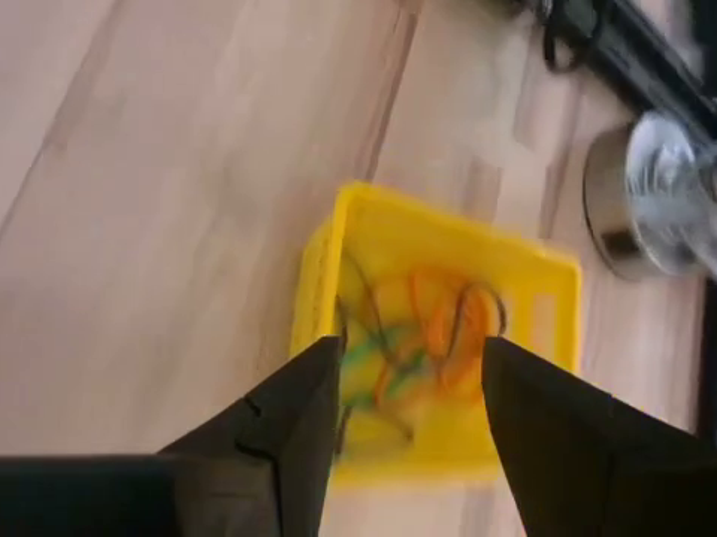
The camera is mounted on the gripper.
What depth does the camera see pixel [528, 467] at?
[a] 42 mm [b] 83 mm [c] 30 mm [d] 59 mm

b

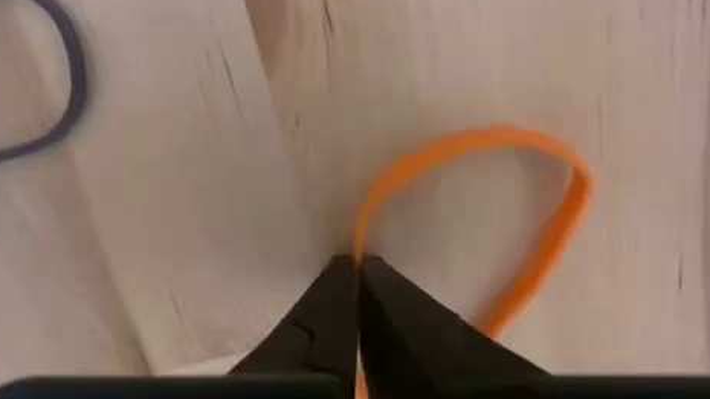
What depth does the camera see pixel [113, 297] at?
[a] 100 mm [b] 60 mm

a

